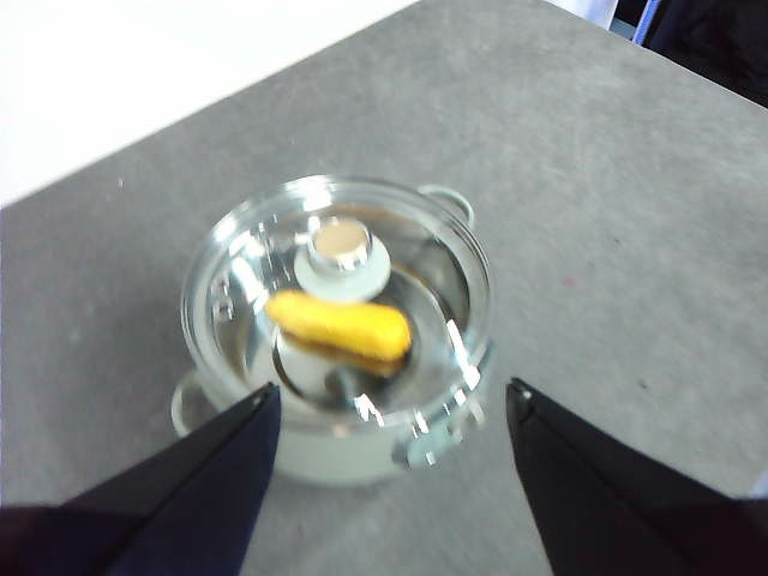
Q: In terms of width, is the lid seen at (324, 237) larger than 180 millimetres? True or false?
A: true
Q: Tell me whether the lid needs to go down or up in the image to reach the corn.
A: down
